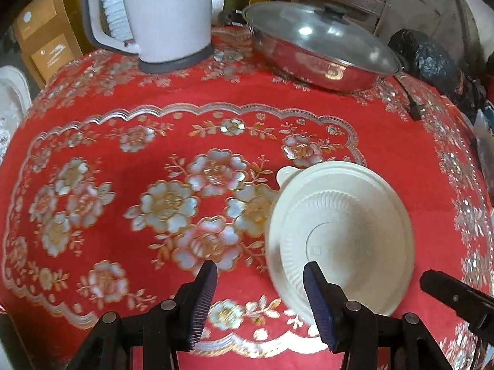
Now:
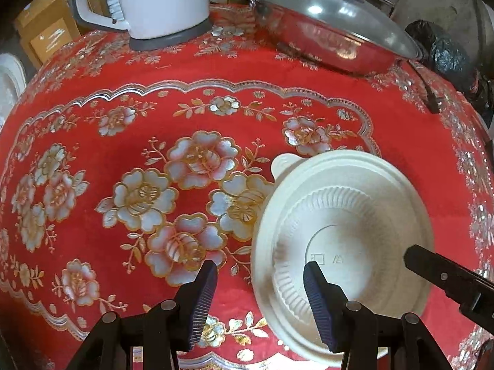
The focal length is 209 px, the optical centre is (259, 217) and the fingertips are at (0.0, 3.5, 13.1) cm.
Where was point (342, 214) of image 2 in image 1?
[334, 213]
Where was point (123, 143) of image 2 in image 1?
[145, 158]
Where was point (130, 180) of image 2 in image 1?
[155, 191]
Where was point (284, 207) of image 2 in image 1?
[286, 209]
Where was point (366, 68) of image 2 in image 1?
[351, 86]
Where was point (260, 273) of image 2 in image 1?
[270, 263]
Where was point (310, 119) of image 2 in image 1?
[304, 136]
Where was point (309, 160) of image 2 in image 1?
[305, 171]
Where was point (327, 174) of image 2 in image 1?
[320, 181]
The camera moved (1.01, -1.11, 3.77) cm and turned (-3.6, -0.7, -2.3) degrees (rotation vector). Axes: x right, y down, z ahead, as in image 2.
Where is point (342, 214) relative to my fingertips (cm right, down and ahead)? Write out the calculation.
In image 1: (334, 213)
Lens distortion: small
Without the rotation = (334, 213) rotated by (3.6, 0.7, 2.3) degrees = (337, 203)
Disparity in y = 203 - 214 = -11 px
Pixels from centre = 203 - 217 = -14 px
Depth = (focal length * move down - pixels from centre * move ahead) / disparity = (209 * (-1.11) - (-14) * 3.77) / (-11) = (-231.99 - (-52.78)) / (-11) = -179.21 / (-11) = 16.3 cm
Right of the camera ~ 6.8 cm
Down from the camera ~ -0.3 cm
From the fingertips = (right, down, depth) - fingertips = (6.8, -0.3, 16.3) - (0.0, 3.5, 13.1) = (6.8, -3.8, 3.2) cm
Is that point where the fingertips would close? no
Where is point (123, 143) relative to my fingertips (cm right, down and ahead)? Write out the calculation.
In image 1: (145, 158)
Lens distortion: too large to triangulate
Depth by eye ~ 15.8 cm
Right of the camera ~ -13.0 cm
Down from the camera ~ -7.1 cm
From the fingertips = (right, down, depth) - fingertips = (-13.0, -7.1, 15.8) - (0.0, 3.5, 13.1) = (-13.0, -10.6, 2.7) cm
Is that point where the fingertips would close? no
